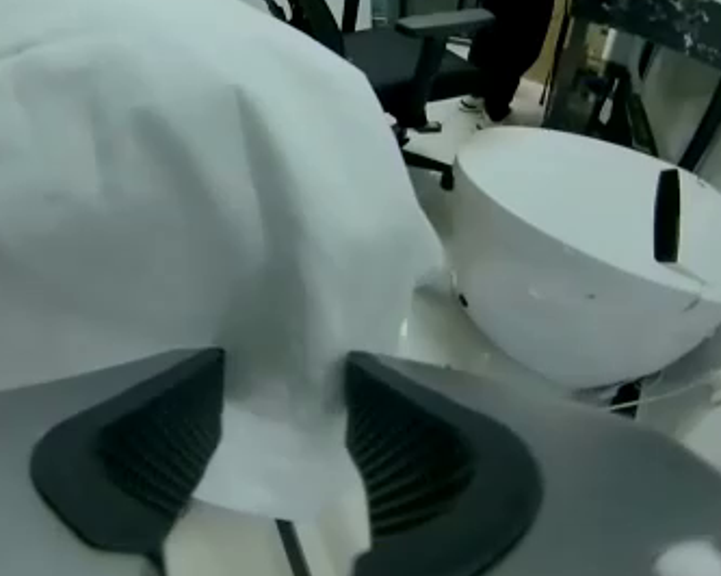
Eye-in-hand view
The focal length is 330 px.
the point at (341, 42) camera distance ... 59.7 centimeters.
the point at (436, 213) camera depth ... 118.7 centimeters.
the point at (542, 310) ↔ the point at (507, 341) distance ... 18.7 centimeters.
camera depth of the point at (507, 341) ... 82.5 centimeters.
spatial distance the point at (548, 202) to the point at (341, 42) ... 55.3 centimeters.
